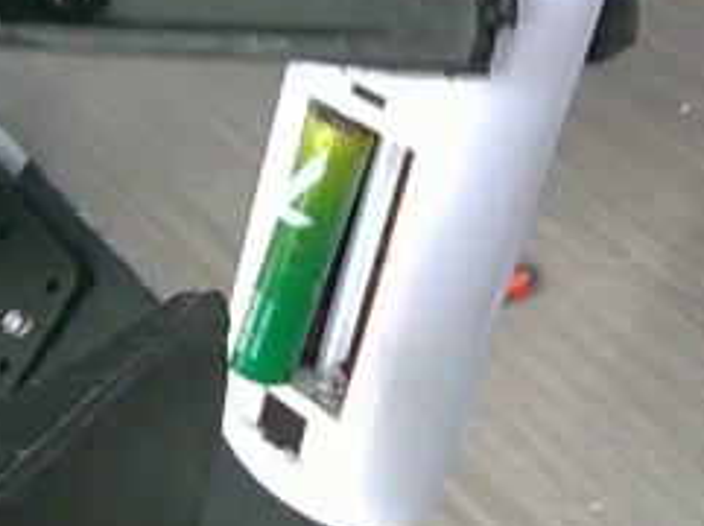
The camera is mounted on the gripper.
- Can you estimate how wide the green battery at pixel [337, 147] actually is?
- 11 mm.
- Quick one: depth of the green battery at pixel [337, 147]?
- 164 mm.
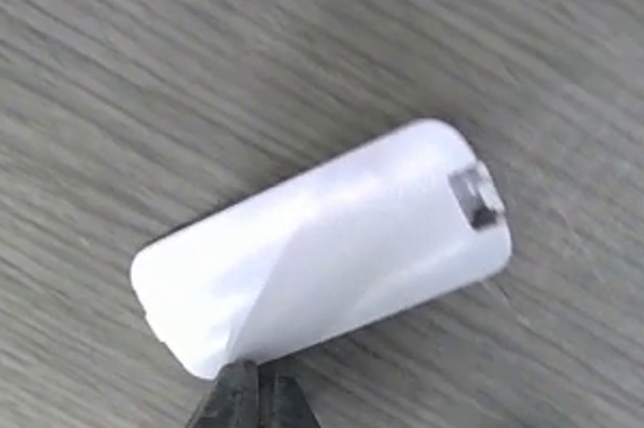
- Can you estimate how wide the small white rectangular plastic cover at pixel [390, 226] actually is?
- 26 mm.
- Quick one: depth of the small white rectangular plastic cover at pixel [390, 226]?
- 127 mm.
